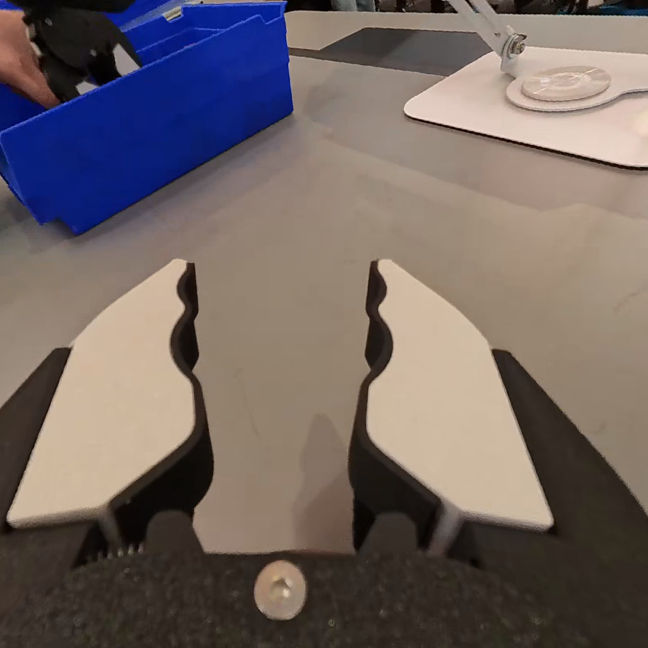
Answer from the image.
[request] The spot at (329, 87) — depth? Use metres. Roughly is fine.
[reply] 0.49 metres
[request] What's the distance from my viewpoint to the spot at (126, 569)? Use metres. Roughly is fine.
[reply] 0.05 metres
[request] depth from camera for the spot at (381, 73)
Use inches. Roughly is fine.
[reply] 19 inches
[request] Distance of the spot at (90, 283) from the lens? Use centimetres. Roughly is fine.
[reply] 31 centimetres
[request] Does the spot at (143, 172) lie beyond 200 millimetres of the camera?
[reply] yes
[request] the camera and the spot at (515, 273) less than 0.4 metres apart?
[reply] yes
